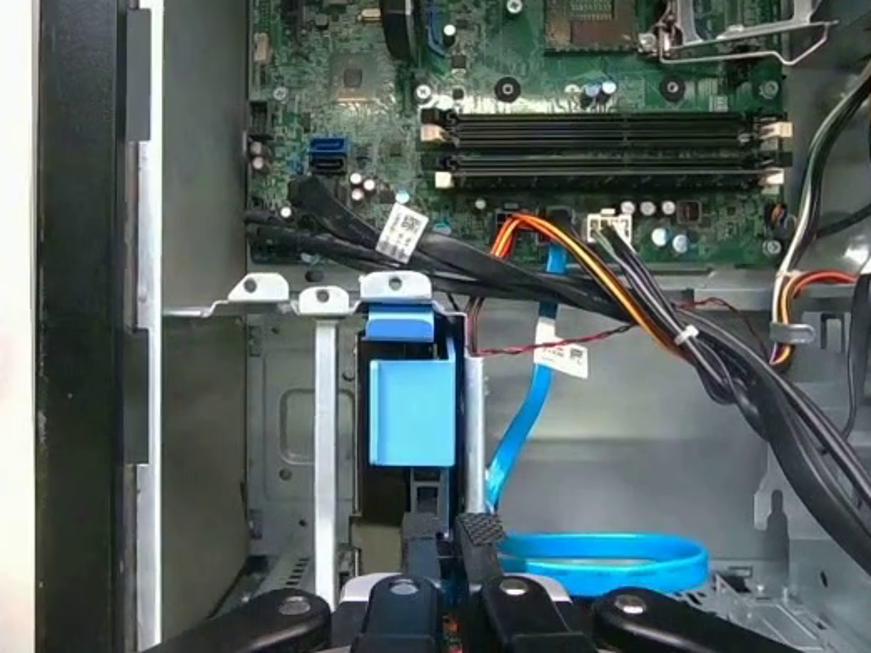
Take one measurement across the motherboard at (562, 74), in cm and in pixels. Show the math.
Actual size ≈ 24.3 cm
Edge pixels: (251, 74), (781, 74)
Size in the image = 781 - 251 = 530 px
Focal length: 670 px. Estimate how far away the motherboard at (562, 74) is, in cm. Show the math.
Distance = focal length × actual size / size in the image = 670 × 24.3 / 530 = 30.7 cm
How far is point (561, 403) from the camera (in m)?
0.32
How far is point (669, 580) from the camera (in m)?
0.17
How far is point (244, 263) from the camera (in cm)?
30.2
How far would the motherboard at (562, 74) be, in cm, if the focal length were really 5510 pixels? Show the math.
Distance = focal length × actual size / size in the image = 5510 × 24.3 / 530 = 252.6 cm
